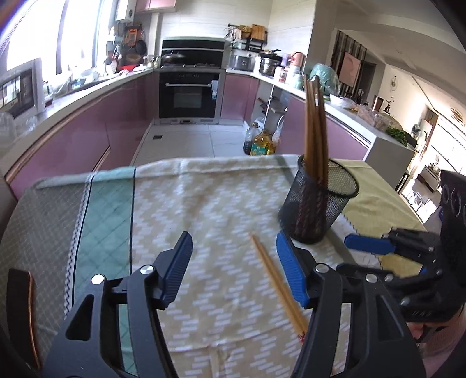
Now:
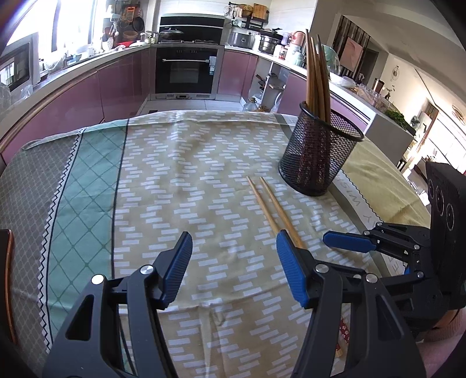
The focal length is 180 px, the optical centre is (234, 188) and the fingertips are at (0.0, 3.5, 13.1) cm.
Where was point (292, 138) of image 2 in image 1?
[292, 186]
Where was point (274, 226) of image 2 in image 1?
[272, 278]
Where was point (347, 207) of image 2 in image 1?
[342, 251]
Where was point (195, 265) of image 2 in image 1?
[205, 314]
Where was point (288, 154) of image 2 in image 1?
[289, 202]
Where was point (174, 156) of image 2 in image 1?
[182, 212]
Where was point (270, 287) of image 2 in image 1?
[267, 330]
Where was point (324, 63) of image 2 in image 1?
[323, 109]
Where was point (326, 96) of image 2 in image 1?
[324, 144]
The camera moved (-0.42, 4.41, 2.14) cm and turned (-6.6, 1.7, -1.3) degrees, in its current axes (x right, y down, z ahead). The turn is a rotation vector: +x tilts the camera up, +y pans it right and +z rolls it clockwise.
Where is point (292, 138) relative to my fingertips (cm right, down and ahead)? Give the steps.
Match in image 1: (292, 186)
Lens distortion: too large to triangulate
Depth by eye ≈ 20.6 cm
Right of the camera ≈ 7.1 cm
Down from the camera ≈ -6.0 cm
Offset = (right, down, depth) - fingertips = (7.1, -6.0, 20.6) - (0.0, 3.5, 13.1) = (7.1, -9.5, 7.5) cm
Between the fingers? no
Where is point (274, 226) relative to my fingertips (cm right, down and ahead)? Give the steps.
Match in image 1: (272, 278)
Lens distortion: too large to triangulate
Depth by eye ≈ 17.0 cm
Right of the camera ≈ 3.9 cm
Down from the camera ≈ 3.8 cm
Offset = (right, down, depth) - fingertips = (3.9, 3.8, 17.0) - (0.0, 3.5, 13.1) = (3.9, 0.3, 3.9) cm
Between the fingers? no
